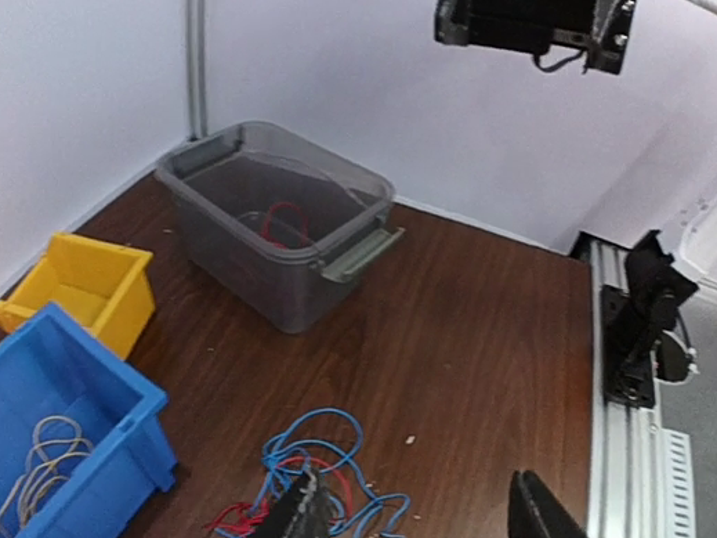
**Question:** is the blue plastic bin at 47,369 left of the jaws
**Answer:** yes

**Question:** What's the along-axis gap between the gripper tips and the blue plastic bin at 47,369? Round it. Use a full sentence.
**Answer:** For the fingertips to be even with the blue plastic bin at 47,369, the arm must advance 18 centimeters.

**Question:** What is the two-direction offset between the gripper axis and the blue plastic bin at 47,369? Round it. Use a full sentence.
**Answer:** In the gripper's own frame, pointing the fingers straight at the blue plastic bin at 47,369 calls for a shift of 33 centimeters to the left and 14 centimeters down.

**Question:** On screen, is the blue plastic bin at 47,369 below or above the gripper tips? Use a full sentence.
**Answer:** The blue plastic bin at 47,369 appears above the gripper tips in the picture.

